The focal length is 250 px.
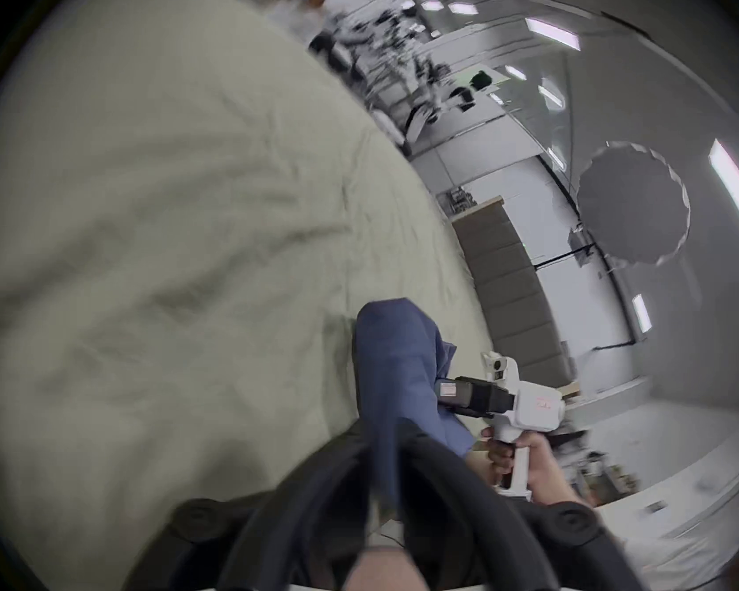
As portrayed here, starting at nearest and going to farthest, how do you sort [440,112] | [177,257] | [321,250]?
[177,257] < [321,250] < [440,112]

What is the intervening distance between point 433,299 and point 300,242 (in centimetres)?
37.4

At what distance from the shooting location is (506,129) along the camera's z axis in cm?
260.7

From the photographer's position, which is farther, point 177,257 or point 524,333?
point 524,333

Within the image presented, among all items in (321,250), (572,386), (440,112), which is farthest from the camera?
(440,112)

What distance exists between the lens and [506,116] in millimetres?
2663

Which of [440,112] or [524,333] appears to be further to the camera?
[440,112]

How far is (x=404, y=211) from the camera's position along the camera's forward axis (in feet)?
2.00

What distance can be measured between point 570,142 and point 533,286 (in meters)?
9.43

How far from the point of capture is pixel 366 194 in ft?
1.40

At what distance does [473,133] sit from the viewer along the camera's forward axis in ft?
9.58

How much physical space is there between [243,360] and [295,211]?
15.7 cm

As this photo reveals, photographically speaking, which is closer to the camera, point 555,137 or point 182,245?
point 182,245

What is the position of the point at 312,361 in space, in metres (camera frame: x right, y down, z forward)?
(-0.043, 0.049, 0.183)

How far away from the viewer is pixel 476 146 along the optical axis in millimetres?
2803

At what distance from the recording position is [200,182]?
0.496ft

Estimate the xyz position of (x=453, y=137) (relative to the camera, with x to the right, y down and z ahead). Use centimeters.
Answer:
(118.2, -235.1, 310.6)

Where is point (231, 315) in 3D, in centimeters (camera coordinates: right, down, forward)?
(-8.6, 1.1, 14.2)

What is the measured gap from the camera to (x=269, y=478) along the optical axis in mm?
112

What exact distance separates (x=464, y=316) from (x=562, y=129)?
977.1 cm

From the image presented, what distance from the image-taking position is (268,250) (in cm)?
18.8

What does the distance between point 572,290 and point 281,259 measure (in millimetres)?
8388

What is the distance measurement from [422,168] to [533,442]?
3.66m
